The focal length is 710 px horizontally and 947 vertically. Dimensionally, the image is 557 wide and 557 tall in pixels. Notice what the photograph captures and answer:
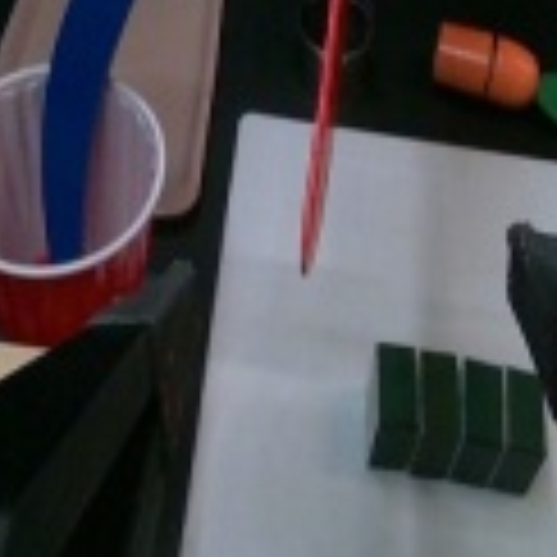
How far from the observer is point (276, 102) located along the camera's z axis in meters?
0.561

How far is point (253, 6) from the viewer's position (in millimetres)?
616

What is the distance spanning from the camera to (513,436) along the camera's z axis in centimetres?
38.1

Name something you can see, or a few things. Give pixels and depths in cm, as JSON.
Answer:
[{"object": "carrot toy", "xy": [486, 52], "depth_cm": 55.4}, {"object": "dark green sushi roll", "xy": [440, 413], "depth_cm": 38.6}]

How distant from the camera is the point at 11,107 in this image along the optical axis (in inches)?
14.32

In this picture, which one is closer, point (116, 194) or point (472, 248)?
point (116, 194)

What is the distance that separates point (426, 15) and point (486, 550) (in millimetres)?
377

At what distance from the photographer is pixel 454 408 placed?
1.267ft

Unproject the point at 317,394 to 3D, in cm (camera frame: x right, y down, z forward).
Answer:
(2.4, 5.3, 43.9)

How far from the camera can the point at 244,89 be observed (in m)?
0.567

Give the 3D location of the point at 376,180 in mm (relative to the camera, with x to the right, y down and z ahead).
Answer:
(74, -56, 526)

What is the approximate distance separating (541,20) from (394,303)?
0.308 metres

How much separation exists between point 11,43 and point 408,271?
342 mm

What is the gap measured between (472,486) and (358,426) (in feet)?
0.234

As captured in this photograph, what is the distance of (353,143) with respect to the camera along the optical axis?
0.544m

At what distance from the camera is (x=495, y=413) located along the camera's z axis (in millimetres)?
386
